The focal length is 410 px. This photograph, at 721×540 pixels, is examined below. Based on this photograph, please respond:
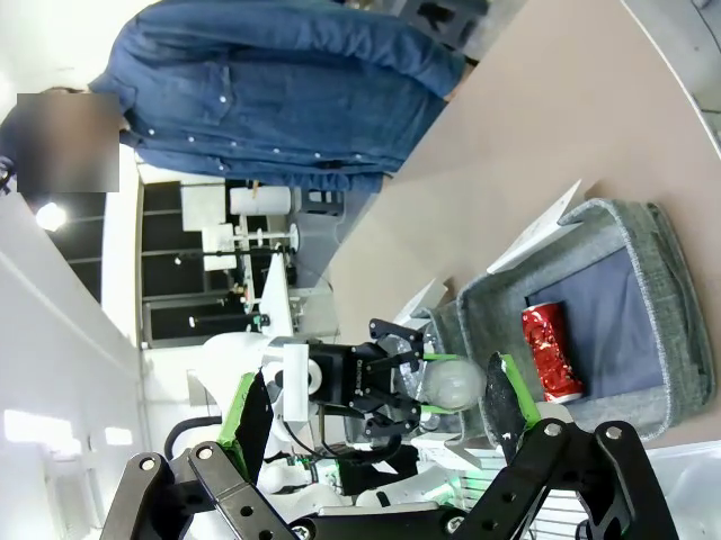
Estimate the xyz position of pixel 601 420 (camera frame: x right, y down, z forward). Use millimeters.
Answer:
(279, 166, 400)

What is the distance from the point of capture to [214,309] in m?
6.237

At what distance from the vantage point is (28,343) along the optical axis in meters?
2.060

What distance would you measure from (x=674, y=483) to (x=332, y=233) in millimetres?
3925

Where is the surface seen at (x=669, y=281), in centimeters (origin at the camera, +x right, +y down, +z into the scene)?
(27.7, 0.3, 29.5)

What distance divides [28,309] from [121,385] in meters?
2.499

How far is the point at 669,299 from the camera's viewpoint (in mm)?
286

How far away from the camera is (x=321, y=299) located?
307.8cm

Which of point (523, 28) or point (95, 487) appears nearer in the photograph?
point (523, 28)

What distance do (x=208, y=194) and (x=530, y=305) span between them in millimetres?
6326

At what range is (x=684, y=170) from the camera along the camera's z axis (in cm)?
30.8

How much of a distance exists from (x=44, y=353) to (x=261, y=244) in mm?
3568

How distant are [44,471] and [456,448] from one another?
104.28 inches

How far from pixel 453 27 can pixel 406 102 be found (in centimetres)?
137.2

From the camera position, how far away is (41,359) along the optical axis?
222.1 centimetres

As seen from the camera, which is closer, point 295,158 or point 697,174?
point 697,174

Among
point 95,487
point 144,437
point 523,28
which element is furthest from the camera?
point 144,437

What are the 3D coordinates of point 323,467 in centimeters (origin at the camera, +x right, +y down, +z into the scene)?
(-19.6, 99.9, 199.6)

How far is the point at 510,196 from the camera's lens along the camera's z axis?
1.858 ft

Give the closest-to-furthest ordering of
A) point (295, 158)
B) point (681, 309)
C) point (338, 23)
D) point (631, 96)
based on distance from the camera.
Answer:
point (681, 309), point (631, 96), point (338, 23), point (295, 158)

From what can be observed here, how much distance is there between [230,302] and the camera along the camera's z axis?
6.301m

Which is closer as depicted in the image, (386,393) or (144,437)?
(386,393)

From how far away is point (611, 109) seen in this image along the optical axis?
381mm
